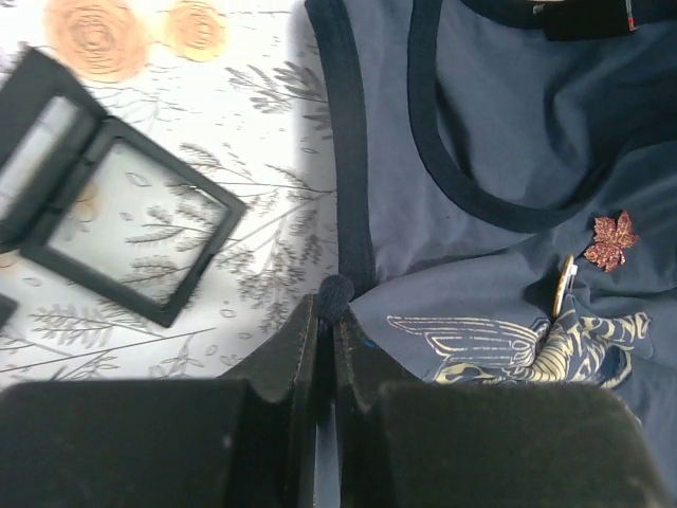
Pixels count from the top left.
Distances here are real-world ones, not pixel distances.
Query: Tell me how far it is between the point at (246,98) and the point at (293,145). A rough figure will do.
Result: Best guess: 3 cm.
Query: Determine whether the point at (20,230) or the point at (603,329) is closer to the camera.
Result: The point at (20,230) is the nearer one.
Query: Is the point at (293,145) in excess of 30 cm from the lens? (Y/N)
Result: N
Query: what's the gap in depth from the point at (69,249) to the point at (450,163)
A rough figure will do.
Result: by 4 cm
